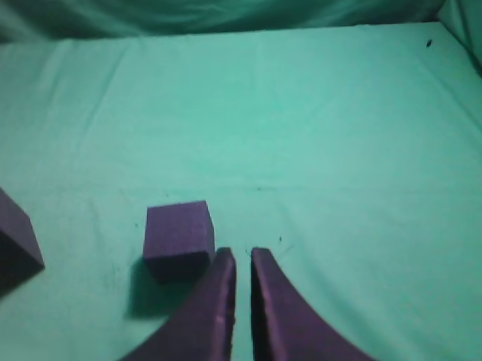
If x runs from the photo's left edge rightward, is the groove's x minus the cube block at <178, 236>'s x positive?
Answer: No.
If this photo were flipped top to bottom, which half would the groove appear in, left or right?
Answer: Left.
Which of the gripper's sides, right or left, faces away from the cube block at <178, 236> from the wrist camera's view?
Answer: Right.
